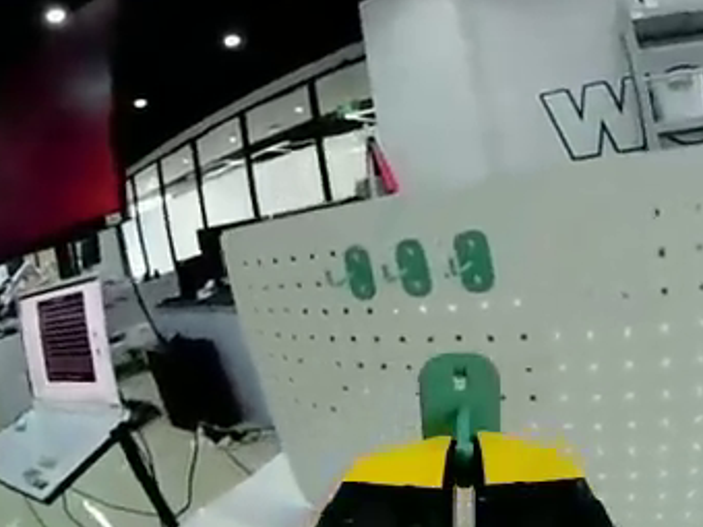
1. Note to self: check how much farther the surface at (309, 370) is from the camera than the green hook assembly at (457, 397).
[A] 31.2 cm
[B] 43.7 cm
A
2. Nearer to camera: the white perforated mounting plate at (664, 321), or the surface at (127, 391)?
[A] the white perforated mounting plate at (664, 321)
[B] the surface at (127, 391)
A
3. Checking: how far is the surface at (362, 439) from my camera right now?
[A] 19.6 cm
[B] 41.9 cm
B
4. What's the distance from my viewpoint to the surface at (265, 352)?
[A] 47.7 cm
[B] 8.1 cm
[C] 26.4 cm
[D] 14.6 cm
A
